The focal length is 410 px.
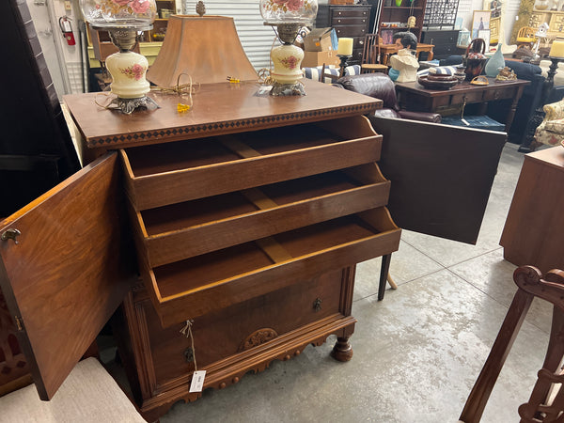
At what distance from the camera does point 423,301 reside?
216 centimetres

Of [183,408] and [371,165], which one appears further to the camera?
[183,408]

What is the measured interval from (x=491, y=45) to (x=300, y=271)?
8921 millimetres

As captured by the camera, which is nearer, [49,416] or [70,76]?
[49,416]

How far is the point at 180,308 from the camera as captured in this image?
999 millimetres

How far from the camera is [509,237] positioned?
247 centimetres

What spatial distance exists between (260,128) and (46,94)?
0.60 meters

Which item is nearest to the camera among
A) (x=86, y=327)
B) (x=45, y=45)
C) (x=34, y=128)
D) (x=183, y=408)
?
(x=86, y=327)

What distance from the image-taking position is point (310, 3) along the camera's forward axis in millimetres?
1256

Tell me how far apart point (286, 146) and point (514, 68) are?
431 cm

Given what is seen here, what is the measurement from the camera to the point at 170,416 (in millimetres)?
1497

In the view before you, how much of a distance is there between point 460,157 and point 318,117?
0.46 meters

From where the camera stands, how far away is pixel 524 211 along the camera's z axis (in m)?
2.34

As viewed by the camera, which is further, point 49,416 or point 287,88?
point 287,88

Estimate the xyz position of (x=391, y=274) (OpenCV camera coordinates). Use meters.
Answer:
(0.64, 0.37, 2.39)

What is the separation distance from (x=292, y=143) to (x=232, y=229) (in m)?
0.44

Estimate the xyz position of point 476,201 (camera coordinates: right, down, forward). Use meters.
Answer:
(0.62, -0.03, 1.29)

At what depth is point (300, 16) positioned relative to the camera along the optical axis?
126cm

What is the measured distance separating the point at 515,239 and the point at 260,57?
4.55 m

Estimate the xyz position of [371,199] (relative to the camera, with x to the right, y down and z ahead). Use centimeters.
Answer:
(28, -4, 128)

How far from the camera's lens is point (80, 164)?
1308 millimetres

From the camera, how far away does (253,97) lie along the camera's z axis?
1.29 meters

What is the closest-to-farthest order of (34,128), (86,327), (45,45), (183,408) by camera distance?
(86,327) < (34,128) < (183,408) < (45,45)
